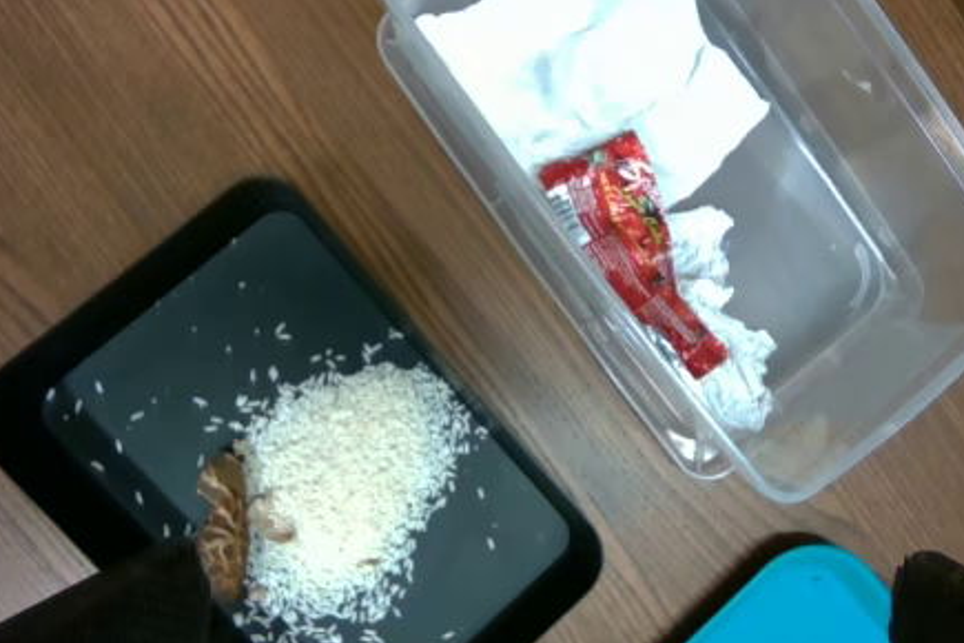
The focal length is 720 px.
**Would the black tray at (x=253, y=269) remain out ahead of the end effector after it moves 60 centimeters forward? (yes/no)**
no

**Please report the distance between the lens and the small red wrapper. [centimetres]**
38.0 centimeters

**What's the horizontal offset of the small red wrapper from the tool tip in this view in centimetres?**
right: 2.3 centimeters

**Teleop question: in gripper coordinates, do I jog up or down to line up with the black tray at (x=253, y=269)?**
down

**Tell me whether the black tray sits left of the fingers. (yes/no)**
yes

